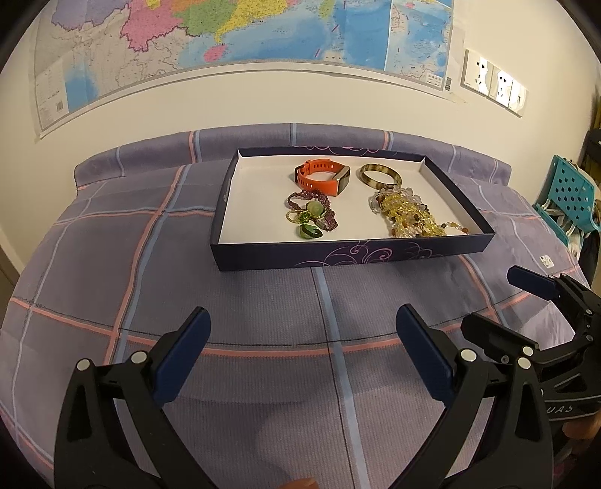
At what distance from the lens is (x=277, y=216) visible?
0.772ft

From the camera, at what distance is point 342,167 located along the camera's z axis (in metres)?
0.282

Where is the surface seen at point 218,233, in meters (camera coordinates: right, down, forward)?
(-0.070, -0.007, 0.184)

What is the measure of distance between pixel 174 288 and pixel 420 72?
48.3 centimetres

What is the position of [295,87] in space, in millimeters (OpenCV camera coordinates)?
(-11, -248, 311)

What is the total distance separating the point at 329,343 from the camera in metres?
0.148

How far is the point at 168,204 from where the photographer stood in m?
0.245

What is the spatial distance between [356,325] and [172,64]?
43.7 centimetres

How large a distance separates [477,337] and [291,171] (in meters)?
0.278

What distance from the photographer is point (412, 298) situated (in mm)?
175

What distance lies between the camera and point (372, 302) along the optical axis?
0.173 metres

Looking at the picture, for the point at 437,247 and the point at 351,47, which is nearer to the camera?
the point at 437,247

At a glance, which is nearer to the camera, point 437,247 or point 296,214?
point 437,247

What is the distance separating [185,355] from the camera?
7.7cm

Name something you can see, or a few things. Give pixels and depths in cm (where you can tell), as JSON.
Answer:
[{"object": "shallow dark blue box", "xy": [338, 258], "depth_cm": 18.8}, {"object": "orange smartwatch", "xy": [323, 177]}, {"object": "teal perforated chair", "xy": [571, 196]}, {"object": "large map", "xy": [225, 41]}, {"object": "purple checked bedspread", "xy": [113, 263], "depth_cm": 17.4}, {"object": "brown bangle", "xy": [380, 175]}]

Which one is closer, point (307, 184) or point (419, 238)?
point (419, 238)

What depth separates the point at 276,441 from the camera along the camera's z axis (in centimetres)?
9.7

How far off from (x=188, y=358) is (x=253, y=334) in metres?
0.072
